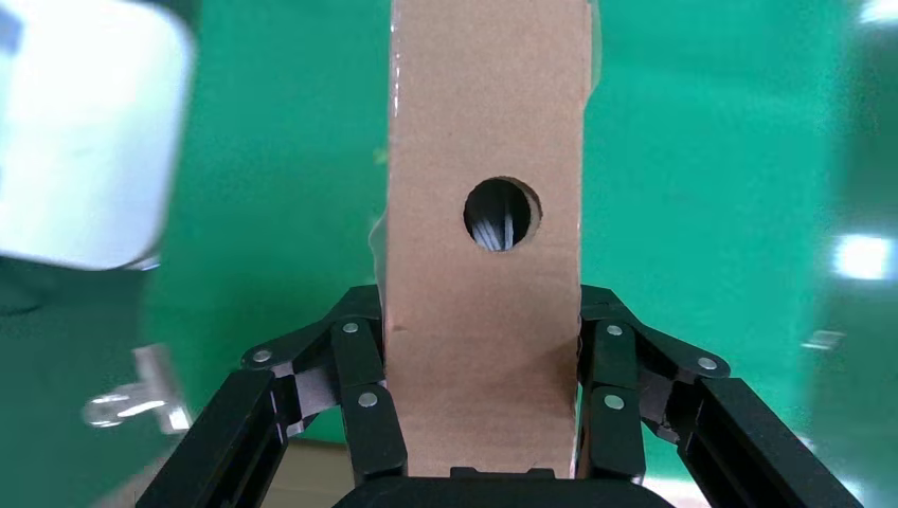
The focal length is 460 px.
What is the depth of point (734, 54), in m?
0.414
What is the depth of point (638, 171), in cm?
41.0
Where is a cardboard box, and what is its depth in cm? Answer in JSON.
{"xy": [490, 87], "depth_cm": 11.4}
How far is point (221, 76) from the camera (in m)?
0.418
